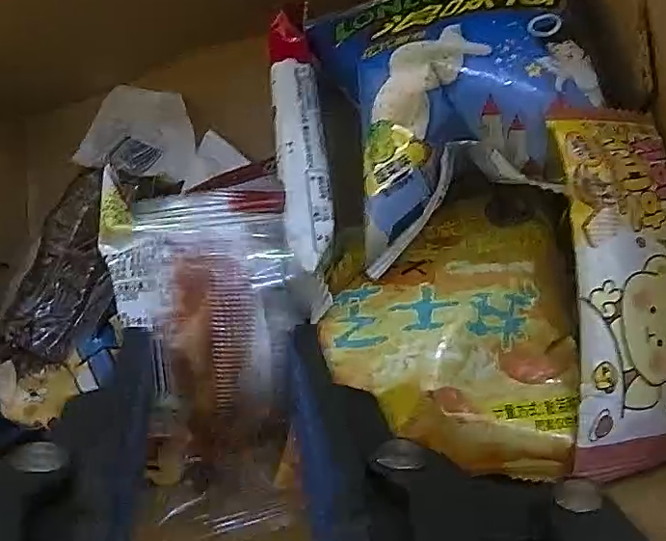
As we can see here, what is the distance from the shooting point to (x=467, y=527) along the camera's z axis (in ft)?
0.232

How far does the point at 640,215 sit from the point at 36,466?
134 mm

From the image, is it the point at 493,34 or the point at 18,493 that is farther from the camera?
the point at 493,34

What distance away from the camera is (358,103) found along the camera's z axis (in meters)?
0.165

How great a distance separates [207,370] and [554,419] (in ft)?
0.290

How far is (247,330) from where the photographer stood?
0.502 ft

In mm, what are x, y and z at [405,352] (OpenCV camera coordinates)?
(18, 20, 145)

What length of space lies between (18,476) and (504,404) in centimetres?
10.7

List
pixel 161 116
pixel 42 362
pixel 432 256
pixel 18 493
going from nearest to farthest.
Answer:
pixel 18 493 < pixel 432 256 < pixel 42 362 < pixel 161 116

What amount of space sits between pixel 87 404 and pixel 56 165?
203 millimetres

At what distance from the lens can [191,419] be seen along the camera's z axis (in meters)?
0.154

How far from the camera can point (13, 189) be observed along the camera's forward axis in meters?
0.257

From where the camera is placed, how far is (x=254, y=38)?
0.746 feet

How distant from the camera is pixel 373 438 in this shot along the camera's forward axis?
3.59 inches

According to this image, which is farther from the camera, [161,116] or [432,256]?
[161,116]

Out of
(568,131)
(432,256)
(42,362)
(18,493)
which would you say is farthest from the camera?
(42,362)

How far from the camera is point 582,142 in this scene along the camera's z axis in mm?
135

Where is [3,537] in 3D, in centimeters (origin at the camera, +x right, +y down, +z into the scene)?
(-3.8, 3.4, 5.9)

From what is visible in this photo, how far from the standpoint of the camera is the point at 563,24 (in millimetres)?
150

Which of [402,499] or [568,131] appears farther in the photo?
[568,131]

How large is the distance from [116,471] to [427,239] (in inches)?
4.33

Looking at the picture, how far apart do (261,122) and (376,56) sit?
0.078 m

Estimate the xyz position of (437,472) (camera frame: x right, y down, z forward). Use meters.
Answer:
(0.016, 0.029, 0.082)
